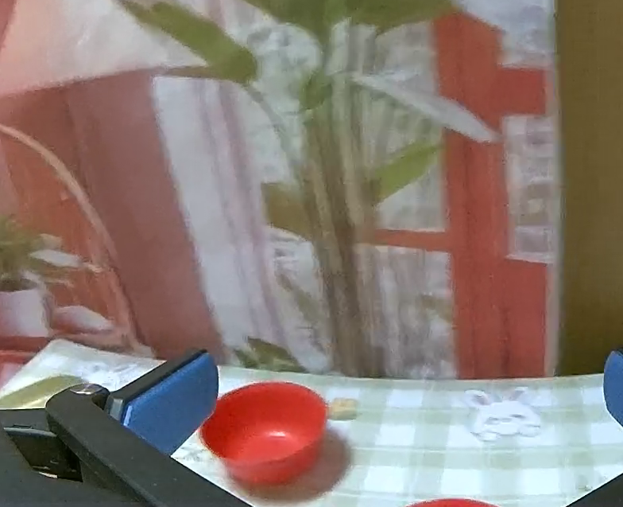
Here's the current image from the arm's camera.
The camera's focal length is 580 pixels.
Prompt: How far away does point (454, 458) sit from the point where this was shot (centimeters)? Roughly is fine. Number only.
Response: 50

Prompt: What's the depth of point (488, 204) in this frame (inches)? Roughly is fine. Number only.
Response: 22

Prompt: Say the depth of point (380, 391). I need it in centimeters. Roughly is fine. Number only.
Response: 62

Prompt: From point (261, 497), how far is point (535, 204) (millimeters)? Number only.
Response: 387

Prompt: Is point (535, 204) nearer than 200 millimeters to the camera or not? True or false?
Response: False.

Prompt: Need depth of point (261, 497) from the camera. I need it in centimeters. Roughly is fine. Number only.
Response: 49

